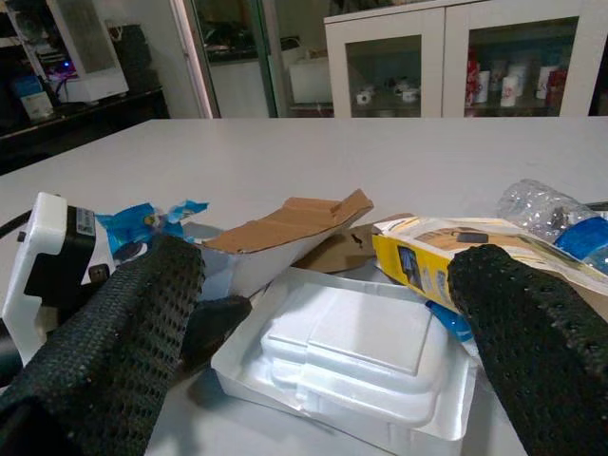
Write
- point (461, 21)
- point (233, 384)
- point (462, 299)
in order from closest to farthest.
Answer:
point (462, 299)
point (233, 384)
point (461, 21)

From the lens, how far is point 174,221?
413mm

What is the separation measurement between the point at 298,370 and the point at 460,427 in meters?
0.086

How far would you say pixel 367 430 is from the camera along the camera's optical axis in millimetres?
191

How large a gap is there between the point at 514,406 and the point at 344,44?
4.100ft

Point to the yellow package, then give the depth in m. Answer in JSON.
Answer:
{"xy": [428, 252], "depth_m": 0.206}

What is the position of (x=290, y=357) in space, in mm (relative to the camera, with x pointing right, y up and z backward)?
(-8, -76, -223)

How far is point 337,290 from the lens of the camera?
263 mm

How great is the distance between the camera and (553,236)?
0.875 ft

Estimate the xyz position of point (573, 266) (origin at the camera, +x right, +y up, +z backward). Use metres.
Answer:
(0.134, -0.020, -0.190)

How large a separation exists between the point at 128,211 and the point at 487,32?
3.351 feet

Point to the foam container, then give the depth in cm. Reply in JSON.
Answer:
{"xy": [351, 351], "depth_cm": 21.4}

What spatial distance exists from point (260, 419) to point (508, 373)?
0.588ft

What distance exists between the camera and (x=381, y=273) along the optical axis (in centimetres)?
31.2

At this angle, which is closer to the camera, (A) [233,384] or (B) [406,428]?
(B) [406,428]

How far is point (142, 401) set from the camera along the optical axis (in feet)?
0.218

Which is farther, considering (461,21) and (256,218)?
(461,21)

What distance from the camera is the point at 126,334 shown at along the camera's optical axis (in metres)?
0.062

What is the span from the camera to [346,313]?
0.242 meters
